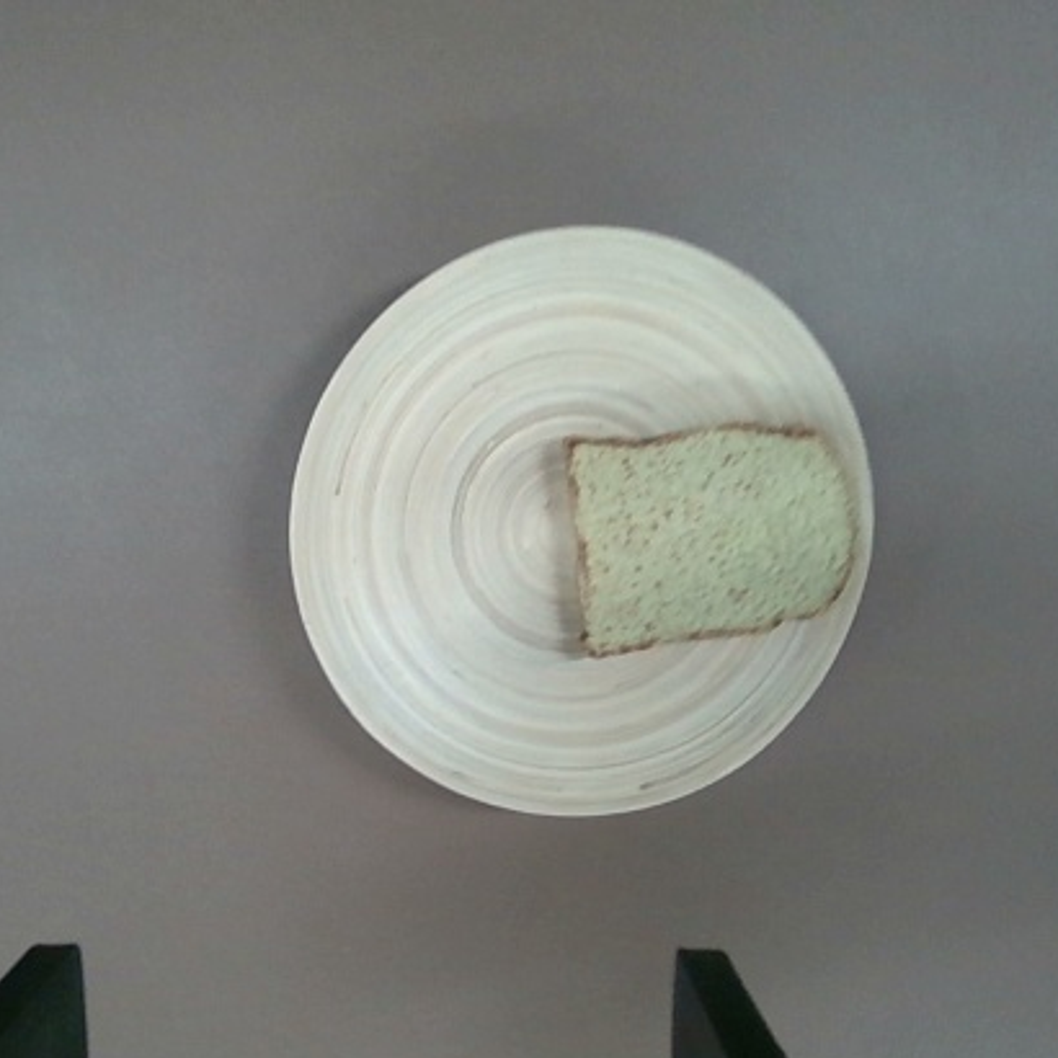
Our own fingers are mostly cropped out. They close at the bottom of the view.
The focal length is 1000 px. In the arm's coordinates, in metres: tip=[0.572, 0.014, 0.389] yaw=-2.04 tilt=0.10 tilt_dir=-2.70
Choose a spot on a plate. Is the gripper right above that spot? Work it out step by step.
Plate: at (429, 501)
Spot straight below the gripper: (364, 645)
Error right in the picture ≈ 0.036 m
Error up in the picture ≈ 0.073 m
Picture right, in the arm's axes = (cos(yaw), sin(yaw)) = (cos(-2.04), sin(-2.04)) = (-0.452, -0.892)
Picture up, in the arm's axes = (-sin(yaw), cos(yaw)) = (0.892, -0.452)
Move = error right × picture right + error up × picture up = 0.036 × (-0.452, -0.892) + 0.073 × (0.892, -0.452) = (0.049, -0.065) m
New position = tip + move = (0.572, 0.014) + (0.049, -0.065) = (0.621, -0.051) m
Distance to move = √(0.049² + (-0.065)²) = 0.081 m
Lined up (within 0.02 m)? 0.081 ≥ 0.02, so no
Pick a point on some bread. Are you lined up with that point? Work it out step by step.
Bread: at (718, 530)
Spot straight below the gripper: (364, 645)
Error right in the picture ≈ 0.184 m
Error up in the picture ≈ 0.056 m
Picture right, in the arm's axes = (cos(yaw), sin(yaw)) = (cos(-2.04), sin(-2.04)) = (-0.452, -0.892)
Picture up, in the arm's axes = (-sin(yaw), cos(yaw)) = (0.892, -0.452)
Move = error right × picture right + error up × picture up = 0.184 × (-0.452, -0.892) + 0.056 × (0.892, -0.452) = (-0.033, -0.189) m
New position = tip + move = (0.572, 0.014) + (-0.033, -0.189) = (0.539, -0.175) m
Distance to move = √((-0.033)² + (-0.189)²) = 0.192 m
Lined up (within 0.02 m)? 0.192 ≥ 0.02, so no
